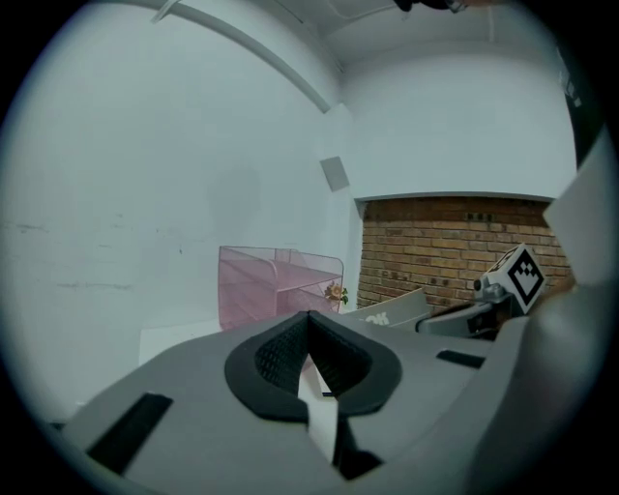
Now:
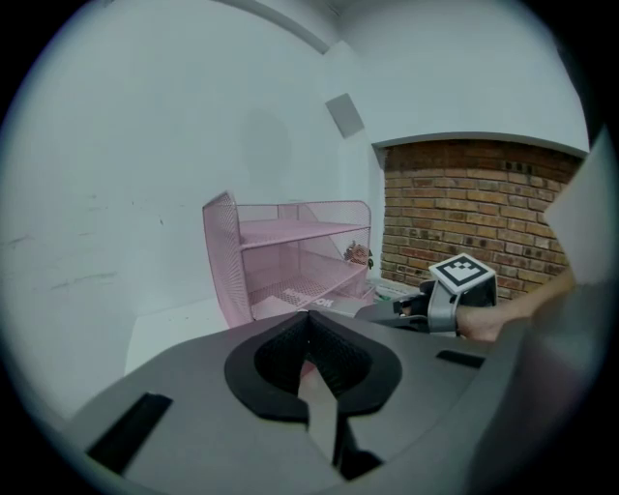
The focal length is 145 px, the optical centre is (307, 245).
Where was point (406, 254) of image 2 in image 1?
[379, 292]
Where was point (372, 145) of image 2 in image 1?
[354, 199]
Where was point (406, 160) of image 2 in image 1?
[382, 213]
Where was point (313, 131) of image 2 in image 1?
[308, 187]
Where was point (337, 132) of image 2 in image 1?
[326, 186]
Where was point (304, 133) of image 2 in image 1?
[300, 189]
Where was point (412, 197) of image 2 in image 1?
[385, 244]
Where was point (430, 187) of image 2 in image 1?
[400, 236]
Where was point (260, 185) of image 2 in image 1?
[262, 230]
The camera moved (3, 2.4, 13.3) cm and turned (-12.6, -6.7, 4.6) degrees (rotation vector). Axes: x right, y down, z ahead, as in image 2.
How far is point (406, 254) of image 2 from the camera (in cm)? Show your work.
Match in image 1: (379, 292)
Lens distortion: too large to triangulate
Depth ≈ 77.2 cm
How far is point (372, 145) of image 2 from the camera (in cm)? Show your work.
Match in image 1: (354, 199)
Lens distortion: too large to triangulate
Depth ≈ 68.9 cm
